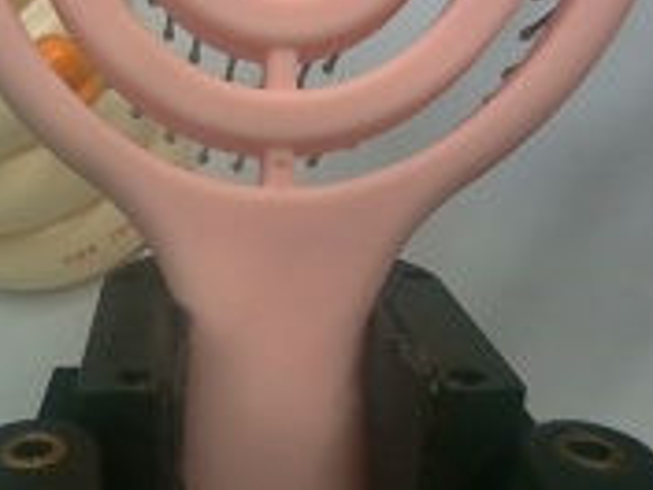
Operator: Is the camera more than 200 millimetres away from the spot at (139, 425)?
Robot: no
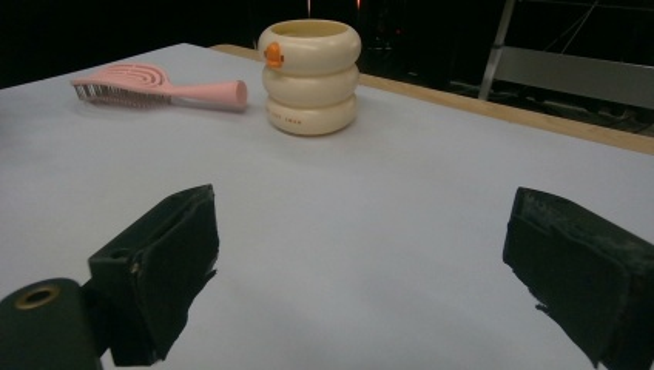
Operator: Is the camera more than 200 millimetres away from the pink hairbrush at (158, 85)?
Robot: yes
